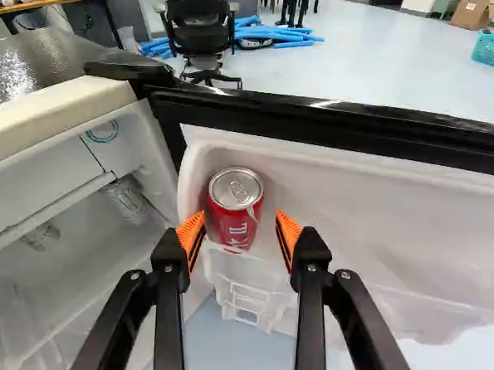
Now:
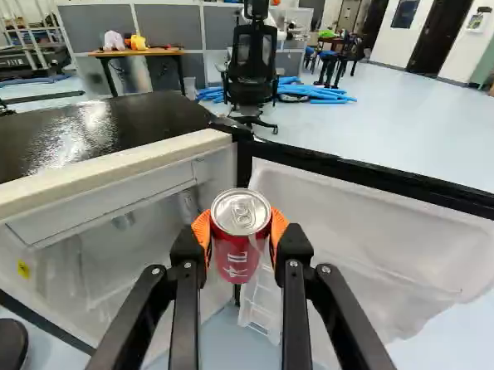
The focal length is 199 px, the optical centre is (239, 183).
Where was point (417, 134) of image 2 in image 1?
[386, 73]
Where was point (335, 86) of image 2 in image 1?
[299, 25]
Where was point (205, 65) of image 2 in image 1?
[143, 9]
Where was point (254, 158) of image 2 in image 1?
[183, 127]
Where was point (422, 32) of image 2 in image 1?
out of view
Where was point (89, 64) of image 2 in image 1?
out of view
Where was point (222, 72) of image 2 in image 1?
[161, 13]
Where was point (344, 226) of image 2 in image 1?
[351, 221]
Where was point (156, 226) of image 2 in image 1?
[95, 232]
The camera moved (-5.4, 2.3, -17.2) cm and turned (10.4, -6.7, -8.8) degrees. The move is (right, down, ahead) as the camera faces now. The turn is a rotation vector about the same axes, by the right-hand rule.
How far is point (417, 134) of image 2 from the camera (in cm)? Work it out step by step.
In image 1: (386, 73)
Lens distortion: small
Without the rotation = (386, 73) rotated by (-10.4, 6.7, 8.8) degrees = (426, 133)
Shift in x = 426 - 417 = 9 px, too small to triangulate
Estimated depth ≈ 232.3 cm
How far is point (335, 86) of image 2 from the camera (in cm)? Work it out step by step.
In image 1: (299, 25)
Lens distortion: small
Without the rotation = (299, 25) rotated by (-10.4, 6.7, 8.8) degrees = (337, 83)
Shift in y = 83 - 86 = -3 px, too small to triangulate
Estimated depth ≈ 338.7 cm
